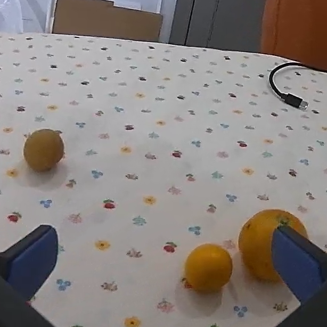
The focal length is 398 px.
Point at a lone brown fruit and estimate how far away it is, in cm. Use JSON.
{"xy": [43, 150], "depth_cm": 23.9}
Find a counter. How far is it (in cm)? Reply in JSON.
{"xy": [171, 123], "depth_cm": 32.1}
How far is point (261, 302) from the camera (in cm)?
19.0
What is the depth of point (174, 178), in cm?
26.5
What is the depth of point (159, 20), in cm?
156.8
